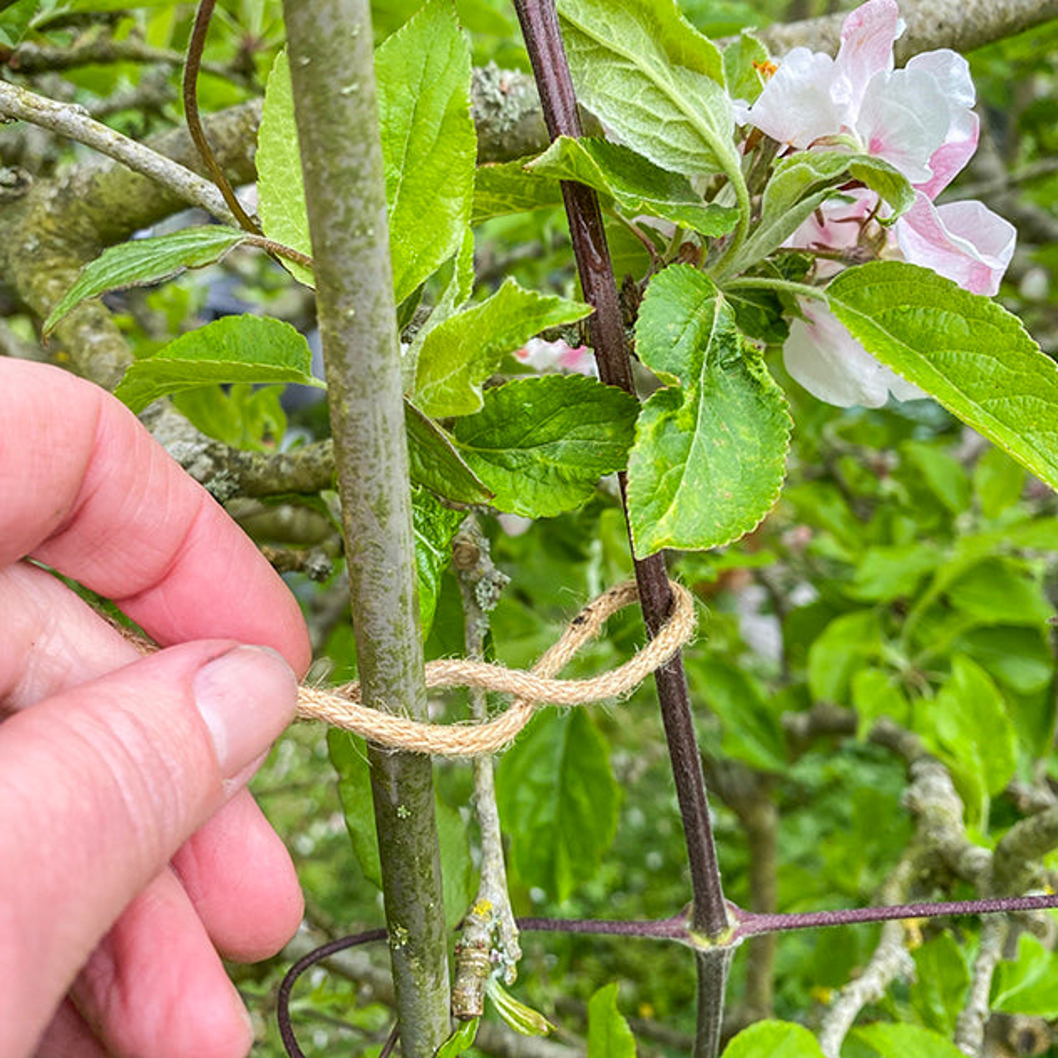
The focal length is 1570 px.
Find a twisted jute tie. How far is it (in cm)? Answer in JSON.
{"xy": [509, 685], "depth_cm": 26.3}
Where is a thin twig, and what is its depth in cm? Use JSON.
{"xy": [493, 888], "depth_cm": 28.0}
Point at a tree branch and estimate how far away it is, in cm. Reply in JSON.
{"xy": [878, 965], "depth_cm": 37.9}
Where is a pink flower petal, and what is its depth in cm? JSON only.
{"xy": [839, 364], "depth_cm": 28.2}
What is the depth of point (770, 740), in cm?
50.8
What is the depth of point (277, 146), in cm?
25.2
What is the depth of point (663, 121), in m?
0.25
